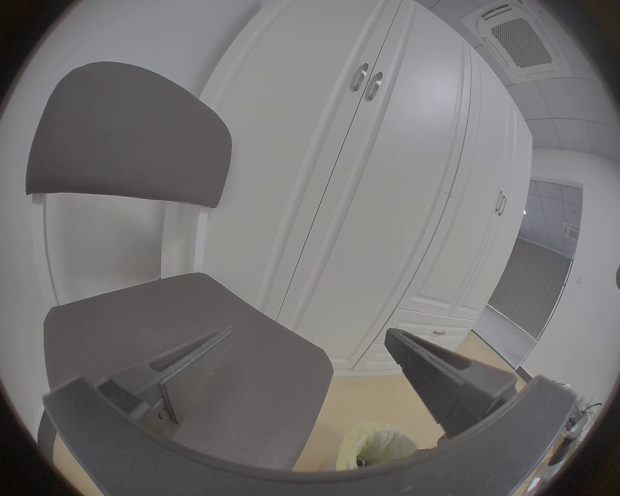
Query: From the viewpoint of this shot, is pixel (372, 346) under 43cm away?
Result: no
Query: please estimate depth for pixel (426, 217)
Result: about 46.2cm
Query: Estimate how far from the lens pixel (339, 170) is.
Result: about 39.1cm
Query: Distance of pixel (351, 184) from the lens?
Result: about 40.6cm
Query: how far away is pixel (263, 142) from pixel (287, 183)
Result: about 11.6cm
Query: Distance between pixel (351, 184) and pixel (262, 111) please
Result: about 28.7cm
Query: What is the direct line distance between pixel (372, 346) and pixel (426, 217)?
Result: about 54.2cm
